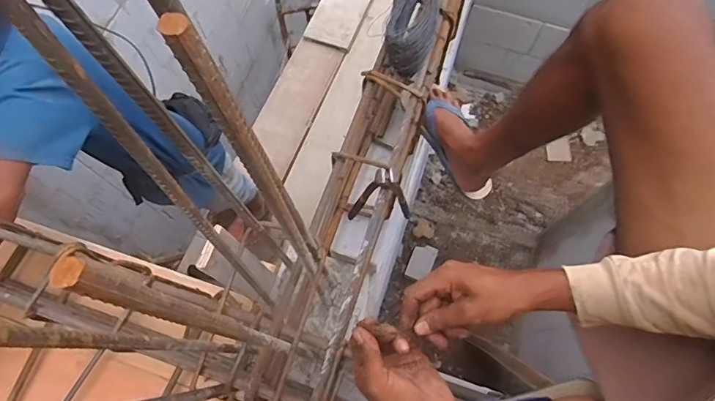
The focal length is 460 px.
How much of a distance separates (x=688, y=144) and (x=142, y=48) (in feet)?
7.087

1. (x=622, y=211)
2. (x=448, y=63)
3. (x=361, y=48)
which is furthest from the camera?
(x=361, y=48)

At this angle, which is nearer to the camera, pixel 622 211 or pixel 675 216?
pixel 675 216

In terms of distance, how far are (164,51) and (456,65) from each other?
1.368 meters

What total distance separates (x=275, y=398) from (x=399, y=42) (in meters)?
0.526

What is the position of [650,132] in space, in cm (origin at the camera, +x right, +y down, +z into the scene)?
(29.8, -7.0, 46.8)

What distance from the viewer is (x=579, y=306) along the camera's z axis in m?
0.456

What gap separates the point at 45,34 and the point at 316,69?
2.648 metres

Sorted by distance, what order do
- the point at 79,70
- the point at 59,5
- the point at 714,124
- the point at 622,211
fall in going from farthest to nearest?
the point at 622,211, the point at 714,124, the point at 79,70, the point at 59,5

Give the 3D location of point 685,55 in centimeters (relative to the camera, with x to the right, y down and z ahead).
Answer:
(31.6, -14.0, 44.3)

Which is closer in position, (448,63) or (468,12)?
(468,12)

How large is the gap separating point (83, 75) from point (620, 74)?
48.0 cm

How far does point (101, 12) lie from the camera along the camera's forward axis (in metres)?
1.731

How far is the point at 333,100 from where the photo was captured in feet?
9.196

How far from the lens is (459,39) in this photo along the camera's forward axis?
6.825 feet

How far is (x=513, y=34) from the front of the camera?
1957mm

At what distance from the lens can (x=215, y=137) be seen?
1240 mm

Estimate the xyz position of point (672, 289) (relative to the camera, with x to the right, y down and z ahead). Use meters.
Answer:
(0.287, 0.081, 0.420)

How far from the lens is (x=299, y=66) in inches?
108.80

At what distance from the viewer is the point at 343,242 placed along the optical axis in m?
0.903

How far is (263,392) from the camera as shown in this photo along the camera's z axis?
0.593m

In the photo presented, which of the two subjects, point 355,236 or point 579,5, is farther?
point 579,5

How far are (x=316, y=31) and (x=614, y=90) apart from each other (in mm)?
2487
